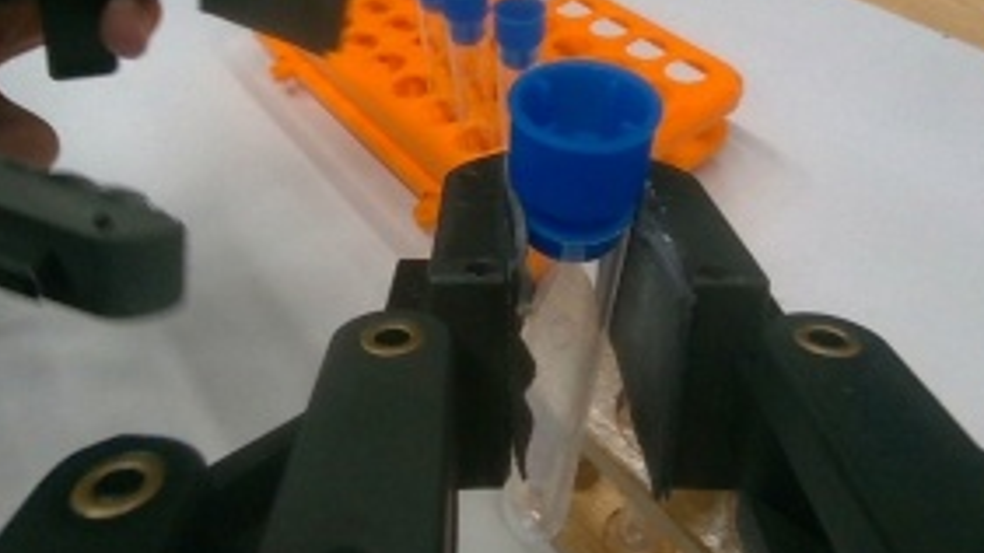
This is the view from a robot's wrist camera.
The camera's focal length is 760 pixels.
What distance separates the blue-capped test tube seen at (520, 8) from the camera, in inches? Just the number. 8.9
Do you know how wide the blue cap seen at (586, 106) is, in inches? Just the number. 0.5
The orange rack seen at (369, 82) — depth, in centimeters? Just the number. 32.2
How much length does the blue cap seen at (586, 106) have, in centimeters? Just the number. 2.0
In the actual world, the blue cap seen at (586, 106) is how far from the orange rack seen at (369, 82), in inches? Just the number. 10.2
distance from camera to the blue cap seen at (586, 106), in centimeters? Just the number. 7.2
